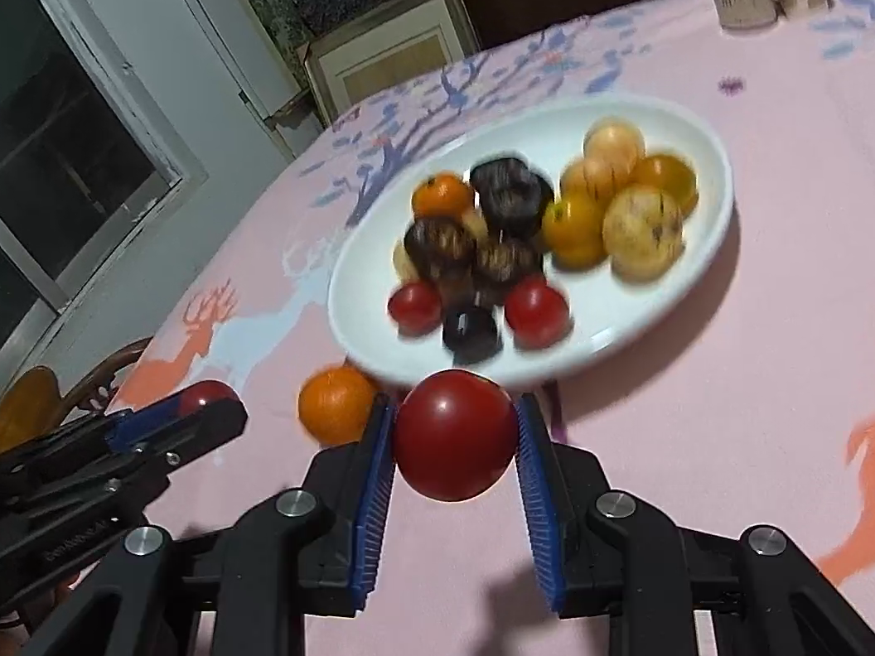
(1) Grasp planning: width of the red tomato at <453, 438> (inches)?
Solution: 1.1 inches
(2) In terms of depth, which comes first from the camera: the red tomato at <453, 438> or the orange at <338, 393>?
A: the orange
B: the red tomato
Solution: B
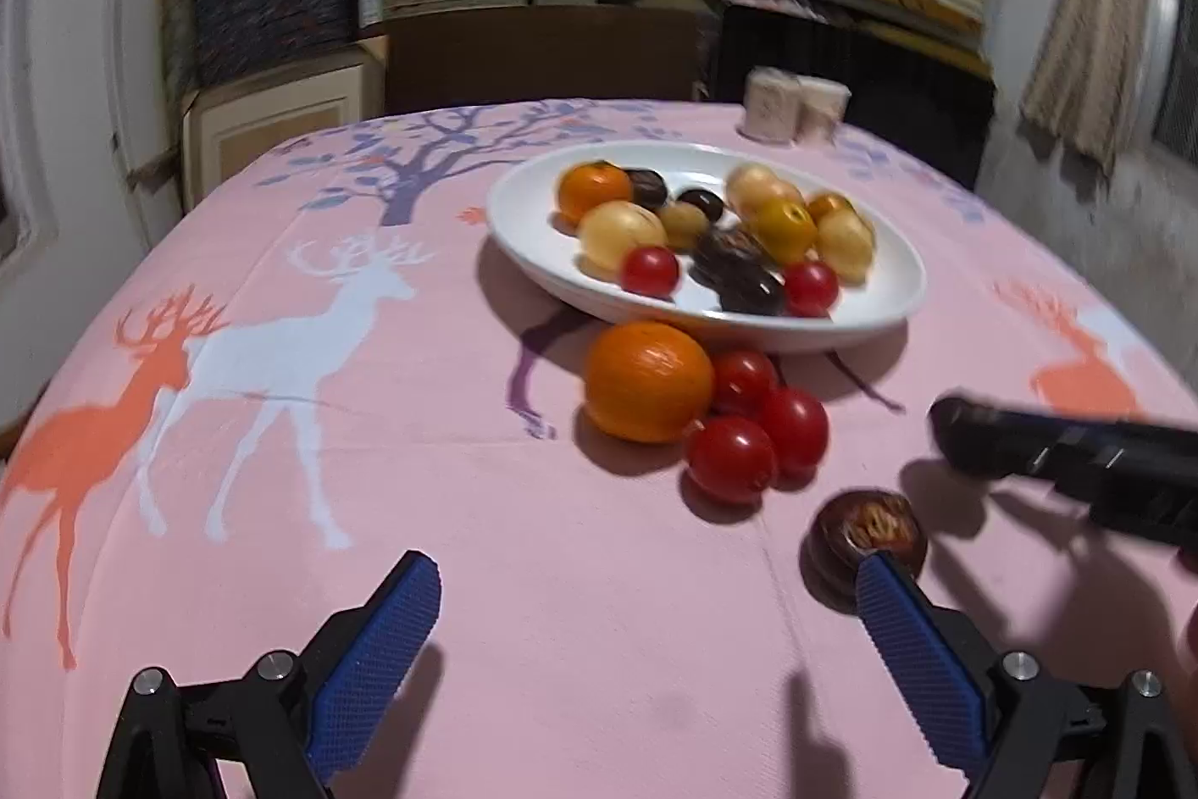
(3) Grasp planning: width of the orange fruit at <647, 377>?
A: 1.8 inches
B: 0.3 inches
C: 1.0 inches
D: 0.6 inches
Solution: A
(4) In terms of depth, which comes first from the camera: the white plate or the orange fruit at <647, 377>?
A: the orange fruit
B: the white plate
Solution: A
